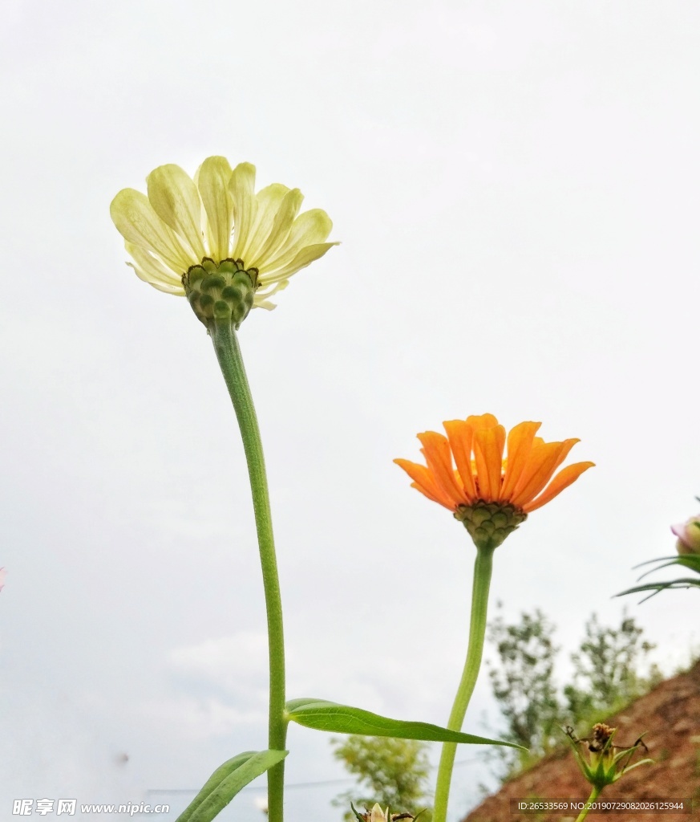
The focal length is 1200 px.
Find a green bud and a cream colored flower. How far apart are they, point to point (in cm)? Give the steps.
Green bud: pixel (604, 756), depth: about 35.1 cm
Cream colored flower: pixel (218, 226), depth: about 34.2 cm
Offset in the image plane: about 19.1 cm
Depth offset = 35.1 - 34.2 = 0.9 cm
Distance = sqrt(offset in the image plane^2 + depth offset^2) = sqrt(19.1^2 + 0.9^2) = 19.1 cm
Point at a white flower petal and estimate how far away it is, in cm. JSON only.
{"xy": [216, 204], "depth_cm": 33.9}
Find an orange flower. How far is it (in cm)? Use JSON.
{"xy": [491, 473], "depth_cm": 37.1}
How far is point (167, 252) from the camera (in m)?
0.35
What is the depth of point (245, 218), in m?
0.34
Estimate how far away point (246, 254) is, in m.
0.35
